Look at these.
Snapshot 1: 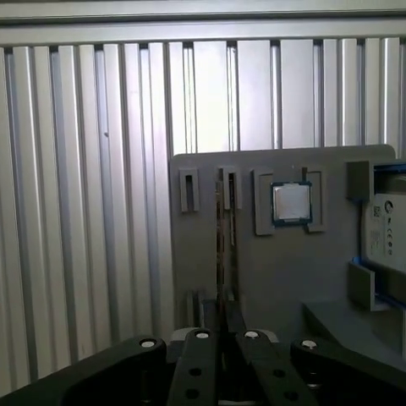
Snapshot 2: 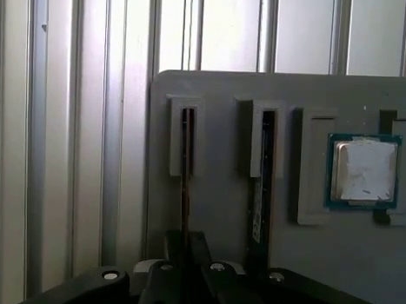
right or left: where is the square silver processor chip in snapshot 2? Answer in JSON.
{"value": "right"}

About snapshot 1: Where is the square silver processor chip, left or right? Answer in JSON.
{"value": "right"}

